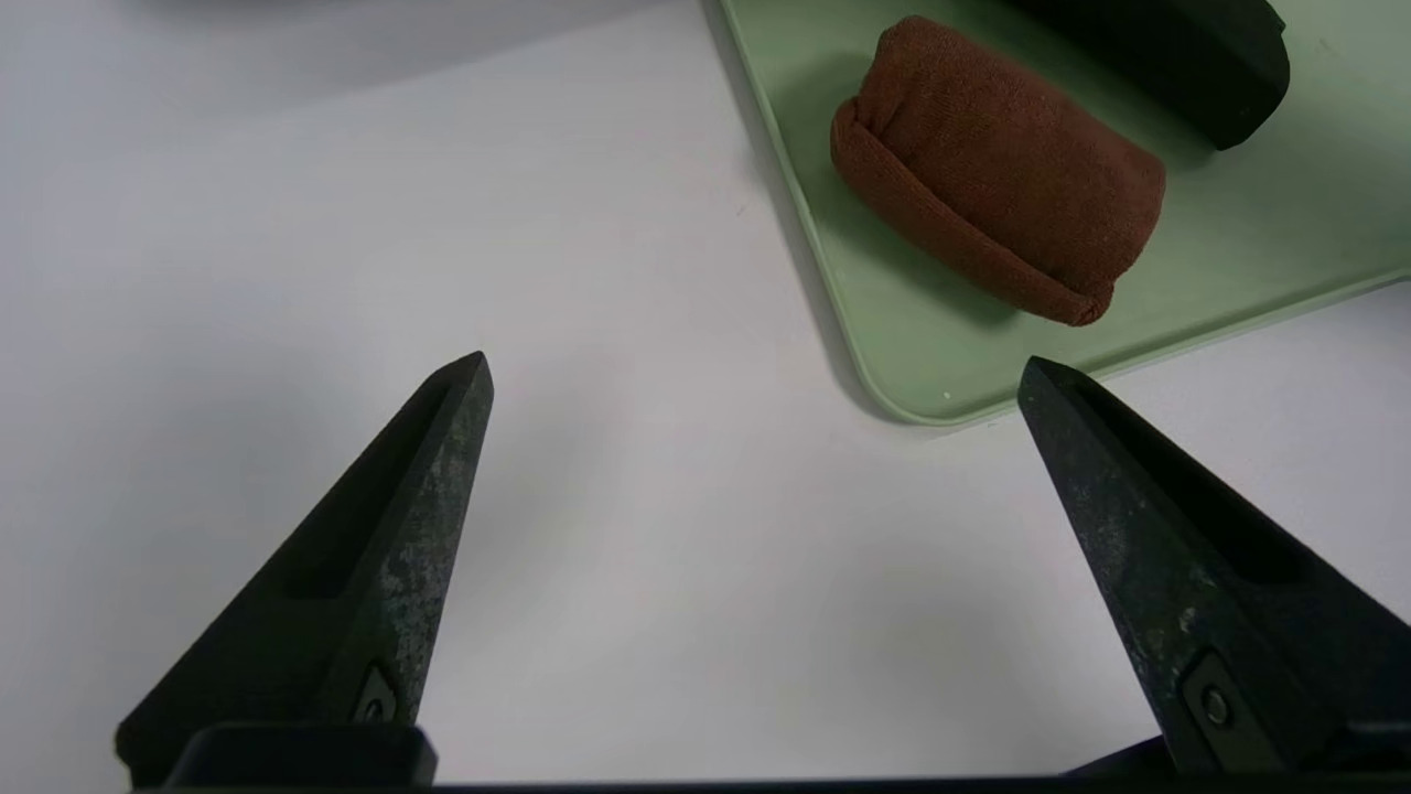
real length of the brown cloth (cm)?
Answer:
11.2 cm
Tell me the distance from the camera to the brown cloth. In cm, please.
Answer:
24.8 cm
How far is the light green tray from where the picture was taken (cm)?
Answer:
31.0 cm
